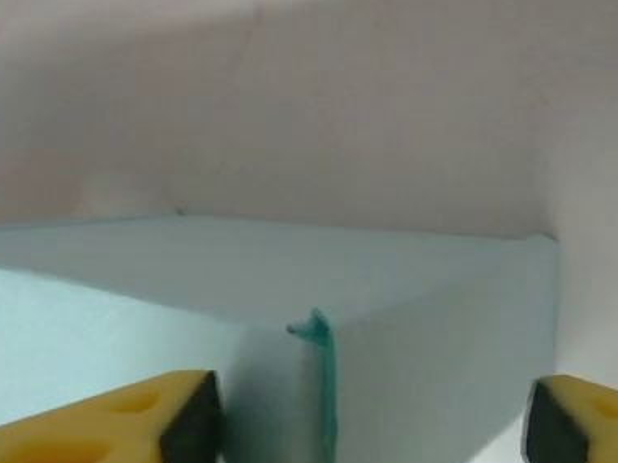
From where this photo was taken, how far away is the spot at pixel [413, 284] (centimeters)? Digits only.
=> 11.6
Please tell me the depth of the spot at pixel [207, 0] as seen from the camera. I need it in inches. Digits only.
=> 9.5
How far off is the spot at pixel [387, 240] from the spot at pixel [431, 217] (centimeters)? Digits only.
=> 2.0
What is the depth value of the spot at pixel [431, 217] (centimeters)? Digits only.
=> 19.1
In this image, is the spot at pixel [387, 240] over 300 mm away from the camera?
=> Nope.
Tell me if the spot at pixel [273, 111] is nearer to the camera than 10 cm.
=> Nope.
